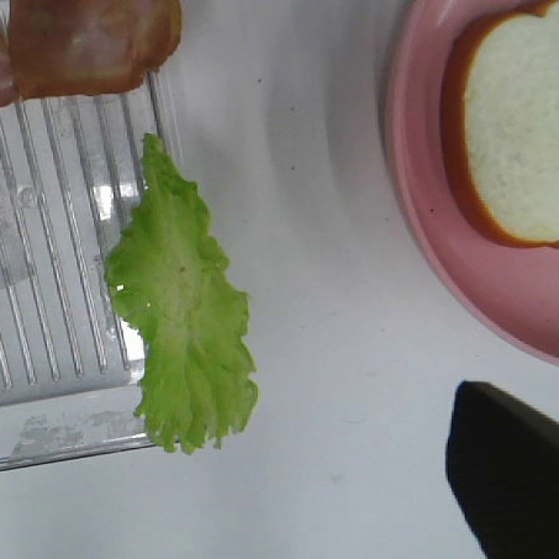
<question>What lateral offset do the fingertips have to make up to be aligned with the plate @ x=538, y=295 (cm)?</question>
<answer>Right: 14.7 cm.</answer>
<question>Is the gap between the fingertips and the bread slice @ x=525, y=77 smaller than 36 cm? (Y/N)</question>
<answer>Y.</answer>
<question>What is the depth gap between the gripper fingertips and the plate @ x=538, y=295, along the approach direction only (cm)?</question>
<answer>14.4 cm.</answer>
